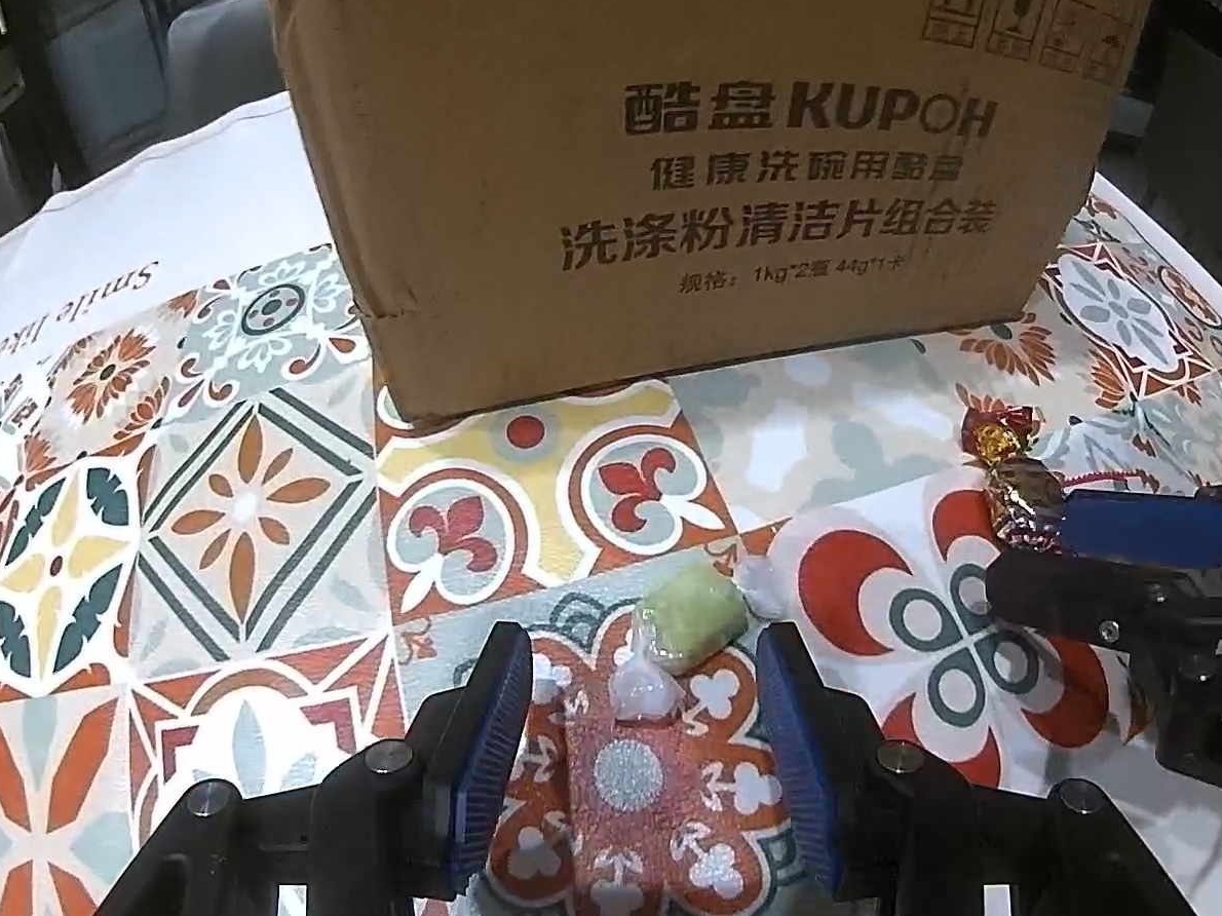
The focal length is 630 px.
Please state whether the snack-filled cardboard box at (631,107) is down or up from the green snack at (693,612) in the image frame.
(1) down
(2) up
2
Quick check: is the green snack at (693,612) less than 6 centimetres wide?
(1) No
(2) Yes
2
